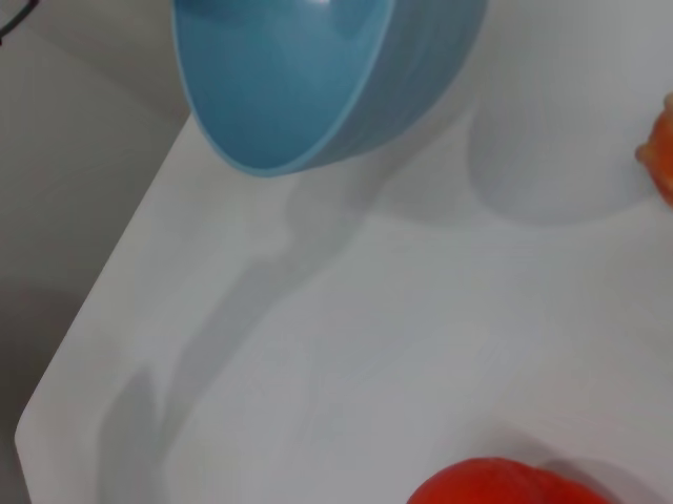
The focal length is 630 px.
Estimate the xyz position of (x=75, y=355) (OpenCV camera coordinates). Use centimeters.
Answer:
(-28.6, 10.9, 68.3)

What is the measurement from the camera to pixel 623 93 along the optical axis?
0.290 metres

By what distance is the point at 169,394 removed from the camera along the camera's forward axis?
1.578ft

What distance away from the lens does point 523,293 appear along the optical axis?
0.278 m

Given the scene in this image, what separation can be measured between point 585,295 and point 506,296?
0.038m

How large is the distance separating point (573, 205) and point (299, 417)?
18.3 centimetres

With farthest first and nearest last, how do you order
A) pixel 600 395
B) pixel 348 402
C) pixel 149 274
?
pixel 149 274 → pixel 348 402 → pixel 600 395

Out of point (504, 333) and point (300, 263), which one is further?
point (300, 263)

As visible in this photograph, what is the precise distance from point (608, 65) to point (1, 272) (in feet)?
4.363

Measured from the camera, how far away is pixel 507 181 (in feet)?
1.045

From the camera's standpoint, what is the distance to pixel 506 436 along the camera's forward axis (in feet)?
0.824

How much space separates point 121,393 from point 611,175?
0.436 metres

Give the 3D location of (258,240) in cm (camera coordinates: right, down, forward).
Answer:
(-6.6, -1.0, 49.3)

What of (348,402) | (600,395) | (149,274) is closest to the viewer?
(600,395)

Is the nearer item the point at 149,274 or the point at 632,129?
the point at 632,129

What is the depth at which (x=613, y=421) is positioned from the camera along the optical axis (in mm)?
223

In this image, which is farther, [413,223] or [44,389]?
[44,389]

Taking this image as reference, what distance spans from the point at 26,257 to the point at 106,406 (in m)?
0.909

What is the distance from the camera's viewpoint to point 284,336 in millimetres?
402

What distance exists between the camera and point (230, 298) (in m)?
0.481

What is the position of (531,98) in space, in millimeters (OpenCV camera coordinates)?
(98, -81, 335)

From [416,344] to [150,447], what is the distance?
250mm

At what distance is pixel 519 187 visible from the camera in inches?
12.22
